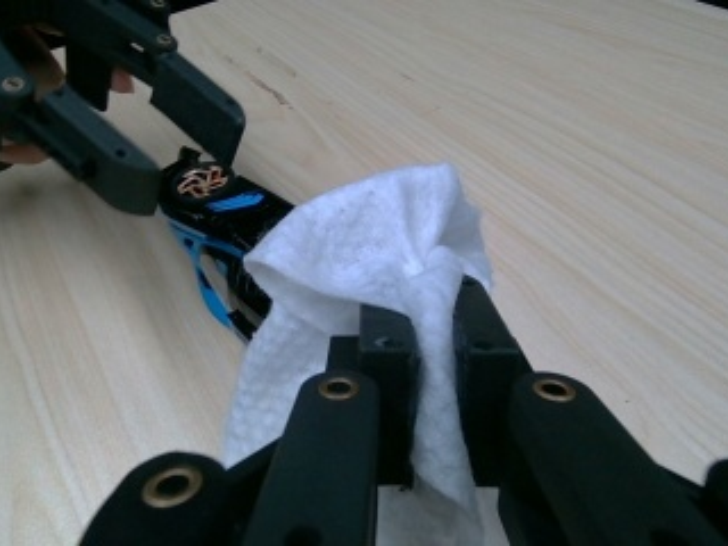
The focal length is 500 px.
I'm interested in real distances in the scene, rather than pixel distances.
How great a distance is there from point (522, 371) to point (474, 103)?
267 millimetres

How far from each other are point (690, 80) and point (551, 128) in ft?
0.365

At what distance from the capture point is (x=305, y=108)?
0.316 metres

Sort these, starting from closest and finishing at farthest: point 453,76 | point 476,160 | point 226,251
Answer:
1. point 226,251
2. point 476,160
3. point 453,76

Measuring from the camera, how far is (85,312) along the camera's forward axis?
0.213 meters

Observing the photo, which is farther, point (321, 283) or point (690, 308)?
point (690, 308)

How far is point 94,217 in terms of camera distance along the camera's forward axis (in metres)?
0.255

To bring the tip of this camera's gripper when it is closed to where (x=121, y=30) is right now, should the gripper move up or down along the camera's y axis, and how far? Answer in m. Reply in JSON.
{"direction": "up", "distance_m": 0.096}

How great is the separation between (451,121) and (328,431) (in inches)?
10.50

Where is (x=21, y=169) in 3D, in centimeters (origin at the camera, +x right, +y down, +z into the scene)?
(-20.0, -6.0, 28.8)

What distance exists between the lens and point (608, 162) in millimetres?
262

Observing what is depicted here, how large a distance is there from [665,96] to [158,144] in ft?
1.026

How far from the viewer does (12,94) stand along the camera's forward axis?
0.142 metres

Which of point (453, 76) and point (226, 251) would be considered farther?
point (453, 76)

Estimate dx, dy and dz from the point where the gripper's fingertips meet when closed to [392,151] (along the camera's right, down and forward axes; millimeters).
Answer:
(6, -75, 168)

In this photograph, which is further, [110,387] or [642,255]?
[642,255]

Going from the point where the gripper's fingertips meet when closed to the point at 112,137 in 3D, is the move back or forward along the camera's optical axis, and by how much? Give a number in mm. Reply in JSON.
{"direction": "forward", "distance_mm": 35}

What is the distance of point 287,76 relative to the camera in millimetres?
345

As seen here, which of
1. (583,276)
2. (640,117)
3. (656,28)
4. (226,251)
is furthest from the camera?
(656,28)

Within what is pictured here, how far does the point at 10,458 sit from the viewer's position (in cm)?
17.1

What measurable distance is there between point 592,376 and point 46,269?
0.241 m

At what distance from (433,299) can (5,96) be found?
0.138 m

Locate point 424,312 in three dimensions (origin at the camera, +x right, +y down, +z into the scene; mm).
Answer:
(11, 7, 88)

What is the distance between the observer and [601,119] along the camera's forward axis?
0.291 metres

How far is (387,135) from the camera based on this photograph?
11.45 inches

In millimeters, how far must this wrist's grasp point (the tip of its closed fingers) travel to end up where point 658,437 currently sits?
114

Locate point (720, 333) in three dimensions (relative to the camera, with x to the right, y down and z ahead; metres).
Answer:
(0.138, 0.023, 0.189)
